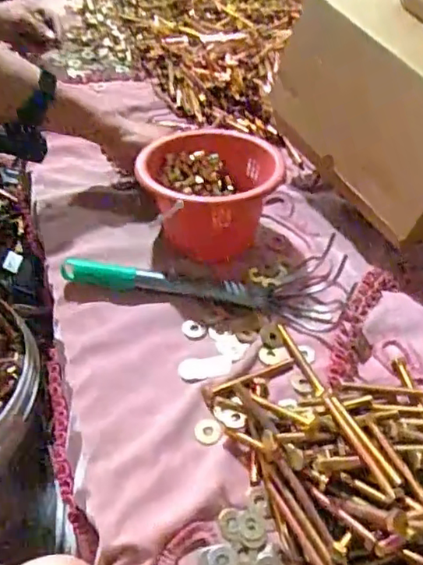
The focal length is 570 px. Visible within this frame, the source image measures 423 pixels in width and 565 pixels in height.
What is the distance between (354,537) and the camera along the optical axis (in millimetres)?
468

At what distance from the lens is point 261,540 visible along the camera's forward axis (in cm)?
48.8

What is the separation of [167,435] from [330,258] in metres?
0.296

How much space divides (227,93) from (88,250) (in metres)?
0.427

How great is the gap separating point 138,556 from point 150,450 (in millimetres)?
96

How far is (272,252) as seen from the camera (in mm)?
763

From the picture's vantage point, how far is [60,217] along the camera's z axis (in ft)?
2.583

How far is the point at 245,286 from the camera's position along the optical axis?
27.62 inches

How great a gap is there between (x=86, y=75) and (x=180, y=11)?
0.223 m

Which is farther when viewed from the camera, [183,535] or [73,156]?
[73,156]

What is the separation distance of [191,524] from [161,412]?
0.122 m

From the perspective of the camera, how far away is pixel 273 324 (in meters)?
0.653

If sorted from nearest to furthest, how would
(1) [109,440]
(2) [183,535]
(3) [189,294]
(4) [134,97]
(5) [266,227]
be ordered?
(2) [183,535], (1) [109,440], (3) [189,294], (5) [266,227], (4) [134,97]

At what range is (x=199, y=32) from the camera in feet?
3.701

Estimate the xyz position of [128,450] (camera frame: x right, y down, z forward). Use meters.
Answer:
(-0.079, 0.159, 0.549)

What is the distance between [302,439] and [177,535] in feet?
0.438

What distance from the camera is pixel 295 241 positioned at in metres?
0.765

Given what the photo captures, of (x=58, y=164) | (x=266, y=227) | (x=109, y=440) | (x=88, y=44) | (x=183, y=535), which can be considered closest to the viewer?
(x=183, y=535)

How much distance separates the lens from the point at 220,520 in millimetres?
499

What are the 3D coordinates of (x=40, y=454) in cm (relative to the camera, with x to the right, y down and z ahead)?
(-23.9, 24.0, 81.4)

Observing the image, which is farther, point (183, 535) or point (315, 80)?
point (315, 80)

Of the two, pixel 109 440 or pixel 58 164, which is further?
pixel 58 164

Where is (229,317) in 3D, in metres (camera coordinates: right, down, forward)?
(0.021, 0.040, 0.659)
